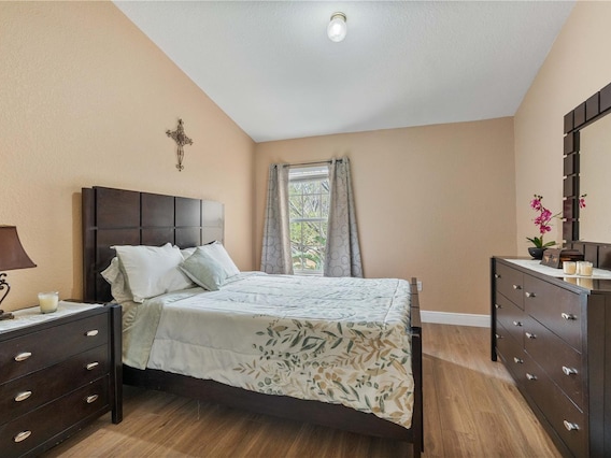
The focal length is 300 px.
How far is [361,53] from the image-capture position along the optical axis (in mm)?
2627

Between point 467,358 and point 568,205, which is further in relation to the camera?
point 467,358

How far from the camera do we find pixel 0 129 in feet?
5.48

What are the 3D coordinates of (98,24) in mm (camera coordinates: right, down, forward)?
(-1553, -1536, 2225)

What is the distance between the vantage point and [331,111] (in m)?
3.54

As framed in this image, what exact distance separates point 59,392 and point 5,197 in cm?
113

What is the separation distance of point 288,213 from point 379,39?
7.97ft

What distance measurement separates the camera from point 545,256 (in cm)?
205

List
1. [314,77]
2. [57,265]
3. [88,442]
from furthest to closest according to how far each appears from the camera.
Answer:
[314,77] > [57,265] > [88,442]

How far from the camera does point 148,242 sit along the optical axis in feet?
8.50

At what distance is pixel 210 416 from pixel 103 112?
7.61ft

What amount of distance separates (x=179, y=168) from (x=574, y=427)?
132 inches

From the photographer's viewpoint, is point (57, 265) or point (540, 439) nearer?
point (540, 439)

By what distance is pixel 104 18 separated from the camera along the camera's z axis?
7.44 feet

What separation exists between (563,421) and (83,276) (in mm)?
2962

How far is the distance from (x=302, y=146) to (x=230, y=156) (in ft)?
3.41

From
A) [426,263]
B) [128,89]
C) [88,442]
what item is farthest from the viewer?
[426,263]

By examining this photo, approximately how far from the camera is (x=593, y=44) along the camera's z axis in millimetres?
1966

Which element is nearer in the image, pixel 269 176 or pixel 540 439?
pixel 540 439

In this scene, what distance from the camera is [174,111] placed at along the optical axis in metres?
2.94

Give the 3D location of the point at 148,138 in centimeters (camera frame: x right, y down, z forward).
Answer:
(-140, -81, 266)

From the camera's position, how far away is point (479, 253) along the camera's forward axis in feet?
11.8

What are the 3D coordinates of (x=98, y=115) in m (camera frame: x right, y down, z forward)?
(-1.56, -0.85, 2.23)
